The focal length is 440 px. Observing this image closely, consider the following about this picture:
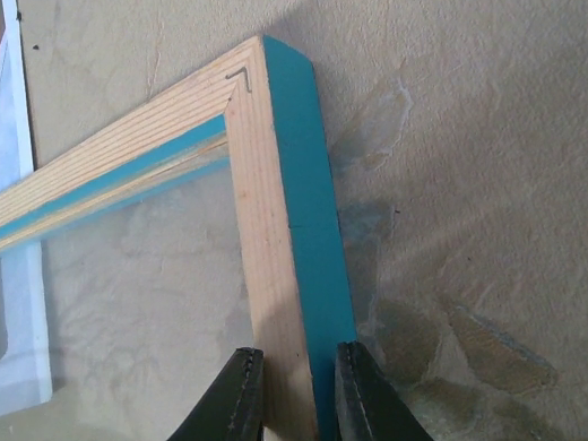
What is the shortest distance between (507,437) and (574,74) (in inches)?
2.68

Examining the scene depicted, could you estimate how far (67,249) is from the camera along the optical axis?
0.636 feet

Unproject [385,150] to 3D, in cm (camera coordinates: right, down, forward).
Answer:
(2.1, -1.6, 10.1)

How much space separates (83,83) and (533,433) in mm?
203

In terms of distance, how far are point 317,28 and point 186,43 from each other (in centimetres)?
5.5

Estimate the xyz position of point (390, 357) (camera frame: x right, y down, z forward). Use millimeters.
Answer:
(21, 31, 98)

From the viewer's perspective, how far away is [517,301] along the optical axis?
0.08m

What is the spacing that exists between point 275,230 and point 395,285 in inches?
1.17

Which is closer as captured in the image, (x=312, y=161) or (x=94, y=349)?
(x=312, y=161)

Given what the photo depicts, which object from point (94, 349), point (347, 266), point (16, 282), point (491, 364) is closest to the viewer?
point (491, 364)

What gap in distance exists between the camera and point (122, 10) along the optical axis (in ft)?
0.57

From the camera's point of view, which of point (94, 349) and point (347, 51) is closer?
point (347, 51)

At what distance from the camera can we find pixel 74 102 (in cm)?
19.7

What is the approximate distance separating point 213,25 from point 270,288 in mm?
93

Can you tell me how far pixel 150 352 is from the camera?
0.503ft

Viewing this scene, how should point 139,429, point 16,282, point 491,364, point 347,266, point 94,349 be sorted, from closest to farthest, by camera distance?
point 491,364 < point 347,266 < point 139,429 < point 94,349 < point 16,282

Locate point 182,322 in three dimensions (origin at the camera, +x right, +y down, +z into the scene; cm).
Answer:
(-3.6, 3.3, 14.3)

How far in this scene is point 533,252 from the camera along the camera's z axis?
81mm

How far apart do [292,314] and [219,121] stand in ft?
0.17

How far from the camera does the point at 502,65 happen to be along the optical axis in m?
0.09

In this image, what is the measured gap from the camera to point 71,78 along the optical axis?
20.0 centimetres

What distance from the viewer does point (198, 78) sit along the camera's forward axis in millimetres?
110
